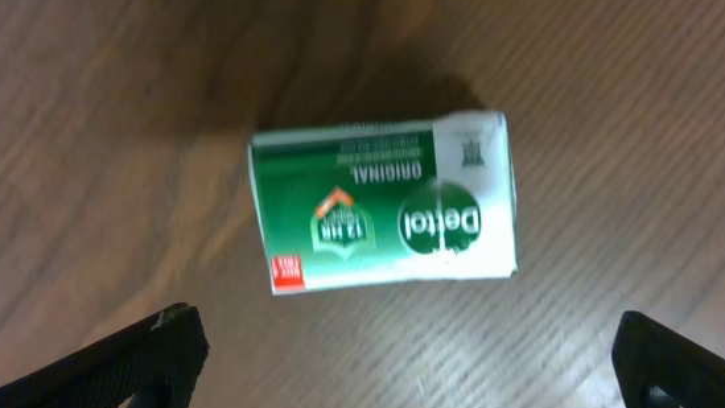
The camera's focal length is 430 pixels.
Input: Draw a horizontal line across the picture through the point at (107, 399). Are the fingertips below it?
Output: No.
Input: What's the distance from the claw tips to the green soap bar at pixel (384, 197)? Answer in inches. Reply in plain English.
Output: Something like 2.3 inches.
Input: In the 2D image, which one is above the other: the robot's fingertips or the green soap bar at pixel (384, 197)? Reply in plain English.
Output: The green soap bar at pixel (384, 197) appears above the robot's fingertips in the 2D image.
